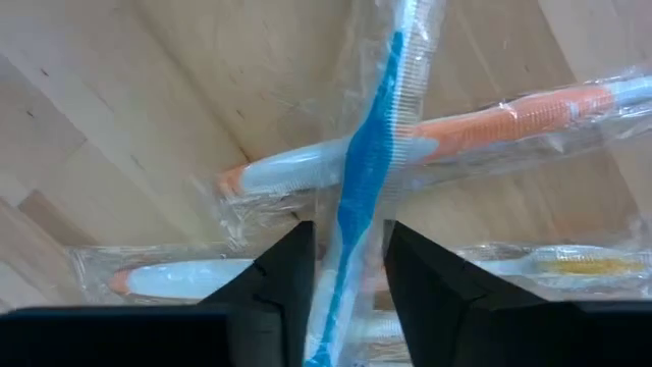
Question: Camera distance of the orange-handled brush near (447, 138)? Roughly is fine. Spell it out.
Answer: ten centimetres

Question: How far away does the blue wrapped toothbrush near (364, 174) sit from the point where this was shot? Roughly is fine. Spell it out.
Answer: ten centimetres

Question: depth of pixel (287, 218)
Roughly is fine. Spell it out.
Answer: twelve centimetres

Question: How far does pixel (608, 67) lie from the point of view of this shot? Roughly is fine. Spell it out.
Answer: nine centimetres

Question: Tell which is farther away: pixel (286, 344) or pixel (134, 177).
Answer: pixel (134, 177)

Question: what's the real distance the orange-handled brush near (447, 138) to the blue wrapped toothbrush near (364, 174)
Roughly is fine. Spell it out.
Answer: three centimetres

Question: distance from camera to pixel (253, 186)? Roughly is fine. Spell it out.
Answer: eleven centimetres

